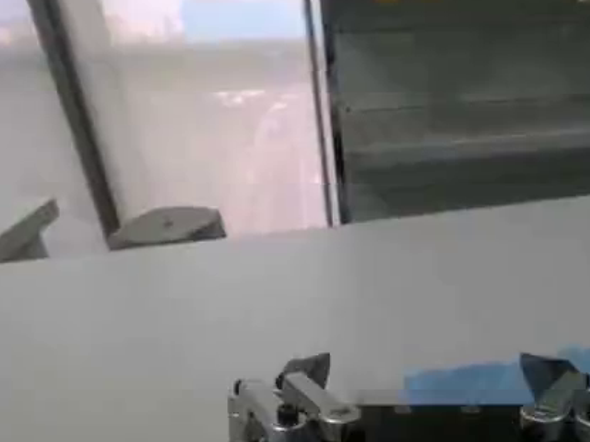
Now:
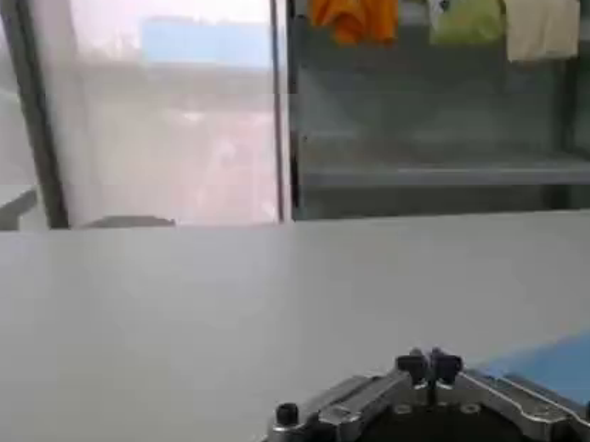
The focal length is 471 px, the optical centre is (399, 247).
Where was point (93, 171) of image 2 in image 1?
[137, 163]
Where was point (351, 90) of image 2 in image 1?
[395, 52]
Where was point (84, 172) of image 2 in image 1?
[129, 165]
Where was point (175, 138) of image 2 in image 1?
[215, 122]
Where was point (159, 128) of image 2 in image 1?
[198, 113]
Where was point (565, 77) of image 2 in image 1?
out of view
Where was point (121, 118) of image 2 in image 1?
[159, 106]
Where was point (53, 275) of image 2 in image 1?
[49, 323]
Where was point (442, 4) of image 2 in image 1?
out of view
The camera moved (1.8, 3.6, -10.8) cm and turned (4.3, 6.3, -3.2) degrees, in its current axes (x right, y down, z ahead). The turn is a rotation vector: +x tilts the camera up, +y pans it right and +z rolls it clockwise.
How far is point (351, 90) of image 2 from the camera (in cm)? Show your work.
In image 1: (395, 52)
Lens distortion: small
Without the rotation = (395, 52) rotated by (-4.3, -6.3, 3.2) degrees = (354, 90)
Disparity in x = 354 - 351 = 3 px, too small to triangulate
Depth by eye ≈ 137.1 cm
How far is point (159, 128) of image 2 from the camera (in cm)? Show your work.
In image 1: (198, 113)
Lens distortion: small
Without the rotation = (198, 113) rotated by (-4.3, -6.3, 3.2) degrees = (146, 132)
Disparity in x = 146 - 159 = -13 px
Pixels from centre = 146 - 399 = -253 px
Depth = (focal length × move right - pixels from centre × move ahead) / disparity = (471 × 1.8 - (-253) × (-10.8)) / (-13) = (847.8 - 2732.4) / (-13) = -1884.6 / (-13) = 145.0 cm
